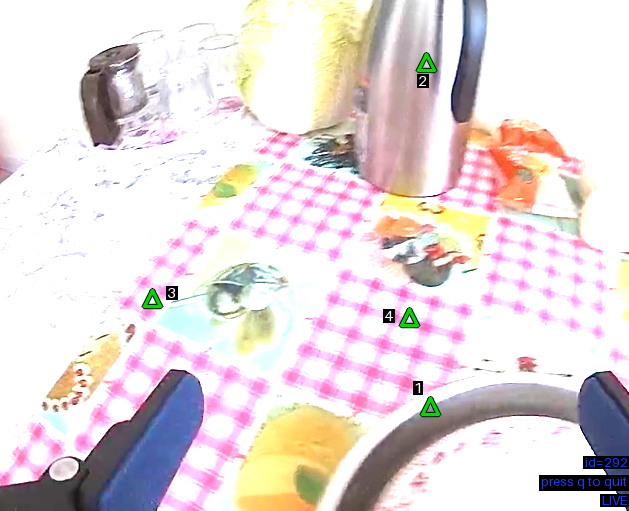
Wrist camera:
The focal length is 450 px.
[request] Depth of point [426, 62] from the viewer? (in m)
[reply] 0.362
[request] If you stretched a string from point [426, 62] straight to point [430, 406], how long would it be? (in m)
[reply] 0.290
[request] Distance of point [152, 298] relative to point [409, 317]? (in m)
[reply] 0.224
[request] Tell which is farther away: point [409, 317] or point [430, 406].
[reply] point [409, 317]
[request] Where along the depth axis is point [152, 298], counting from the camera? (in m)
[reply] 0.379
